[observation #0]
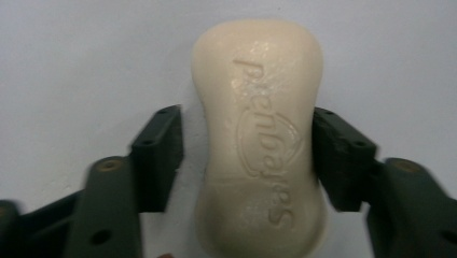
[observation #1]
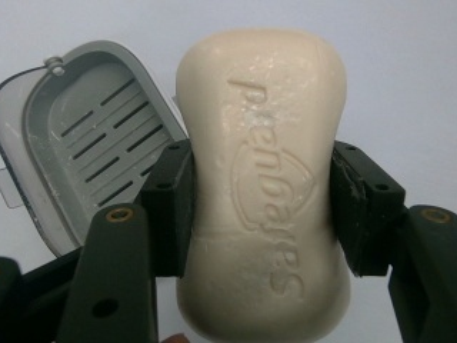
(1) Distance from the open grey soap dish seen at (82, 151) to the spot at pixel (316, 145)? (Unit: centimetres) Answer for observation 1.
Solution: 14.7
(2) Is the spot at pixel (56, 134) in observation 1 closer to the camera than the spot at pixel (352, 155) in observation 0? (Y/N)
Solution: N.
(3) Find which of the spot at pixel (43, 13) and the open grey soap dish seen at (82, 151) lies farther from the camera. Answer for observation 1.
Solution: spot at pixel (43, 13)
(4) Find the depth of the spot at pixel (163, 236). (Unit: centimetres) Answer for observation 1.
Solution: 7.8
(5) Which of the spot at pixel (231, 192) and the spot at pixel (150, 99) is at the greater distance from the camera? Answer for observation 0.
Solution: spot at pixel (150, 99)
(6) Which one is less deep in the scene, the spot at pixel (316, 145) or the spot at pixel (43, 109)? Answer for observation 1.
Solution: spot at pixel (316, 145)
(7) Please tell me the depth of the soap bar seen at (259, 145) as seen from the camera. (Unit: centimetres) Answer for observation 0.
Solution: 7.5
